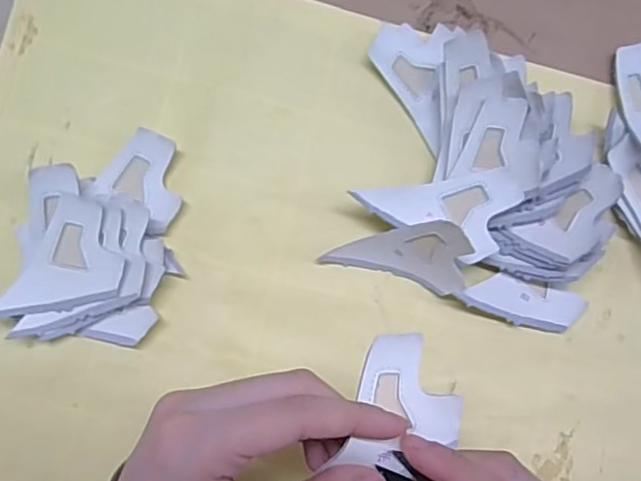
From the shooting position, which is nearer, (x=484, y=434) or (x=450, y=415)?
(x=450, y=415)

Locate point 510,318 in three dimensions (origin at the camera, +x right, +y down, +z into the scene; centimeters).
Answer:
(10.6, 4.3, 33.1)

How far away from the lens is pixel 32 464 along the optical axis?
338 mm

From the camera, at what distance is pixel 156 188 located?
13.73 inches

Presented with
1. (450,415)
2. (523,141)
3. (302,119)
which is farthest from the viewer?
(302,119)

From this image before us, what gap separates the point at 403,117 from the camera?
0.36m

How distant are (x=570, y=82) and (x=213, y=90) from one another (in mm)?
206

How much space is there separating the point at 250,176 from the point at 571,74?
197 millimetres

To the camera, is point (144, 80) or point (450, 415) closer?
point (450, 415)

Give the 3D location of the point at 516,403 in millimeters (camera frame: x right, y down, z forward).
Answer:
(111, 93, 335)

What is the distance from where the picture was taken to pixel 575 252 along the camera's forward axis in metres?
0.31

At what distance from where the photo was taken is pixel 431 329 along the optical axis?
0.34 metres

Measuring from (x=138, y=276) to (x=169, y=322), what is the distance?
0.03m

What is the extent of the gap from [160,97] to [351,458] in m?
0.23

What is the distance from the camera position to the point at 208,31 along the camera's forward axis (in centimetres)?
36.5

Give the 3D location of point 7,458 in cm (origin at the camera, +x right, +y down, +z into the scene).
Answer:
(-16.8, 11.8, 33.8)

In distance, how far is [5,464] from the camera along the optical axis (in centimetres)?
33.7

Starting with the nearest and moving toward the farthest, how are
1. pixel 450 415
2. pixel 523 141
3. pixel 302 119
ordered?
1. pixel 450 415
2. pixel 523 141
3. pixel 302 119

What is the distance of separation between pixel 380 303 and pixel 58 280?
17.2cm

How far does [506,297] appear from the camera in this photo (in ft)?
1.10

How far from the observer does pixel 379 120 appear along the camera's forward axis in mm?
356

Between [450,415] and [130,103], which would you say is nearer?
[450,415]

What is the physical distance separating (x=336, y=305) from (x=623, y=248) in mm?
170
